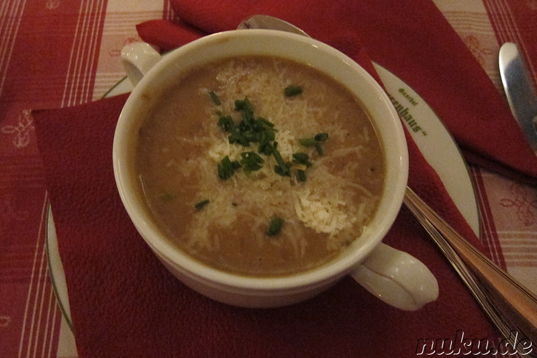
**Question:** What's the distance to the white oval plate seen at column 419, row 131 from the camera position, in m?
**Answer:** Depth: 0.273 meters.

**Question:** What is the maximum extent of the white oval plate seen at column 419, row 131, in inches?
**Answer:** Around 7.8 inches, longest side.

